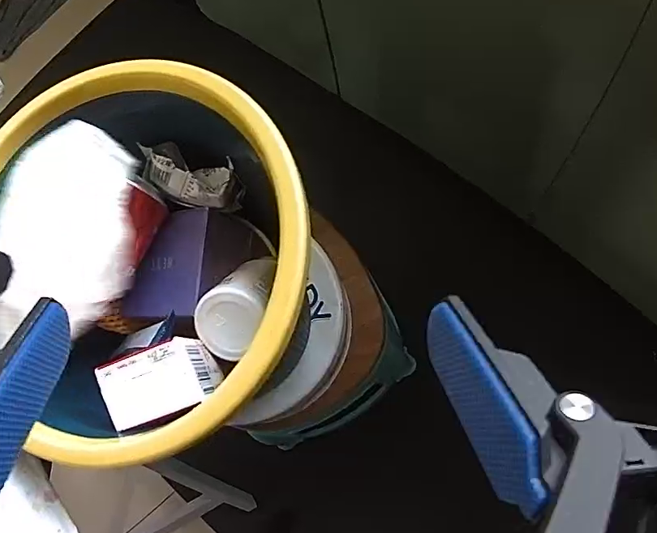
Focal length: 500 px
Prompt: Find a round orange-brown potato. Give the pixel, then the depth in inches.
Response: I can't tell, because I don't see any round orange-brown potato.

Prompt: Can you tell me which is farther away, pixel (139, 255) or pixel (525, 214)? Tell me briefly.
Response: Of pixel (139, 255) and pixel (525, 214), the more distant from the viewpoint is pixel (525, 214).

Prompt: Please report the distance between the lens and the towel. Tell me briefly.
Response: The towel sits 10.3 inches from the camera.

